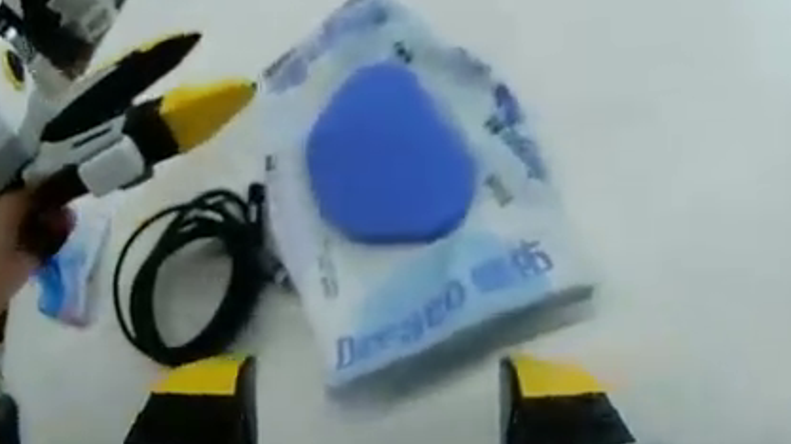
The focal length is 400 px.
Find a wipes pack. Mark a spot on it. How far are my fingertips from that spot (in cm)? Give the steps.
Where the fingertips would meet: at (407, 350), depth ≈ 12.8 cm
Wipes pack: at (386, 302), depth ≈ 15.2 cm
Forward = object depth - fingertip depth = 15.2 - 12.8 = 2.4 cm
Right of the fingertips ≈ -0.7 cm
Down from the fingertips ≈ -1.0 cm
Total distance = sqrt(forward^2 + right^2 + down^2) = sqrt(2.4^2 + (-0.7)^2 + (-1.0)^2) = 2.7 cm
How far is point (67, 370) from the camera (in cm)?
26.0
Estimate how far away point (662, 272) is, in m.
0.117
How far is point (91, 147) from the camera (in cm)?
13.9
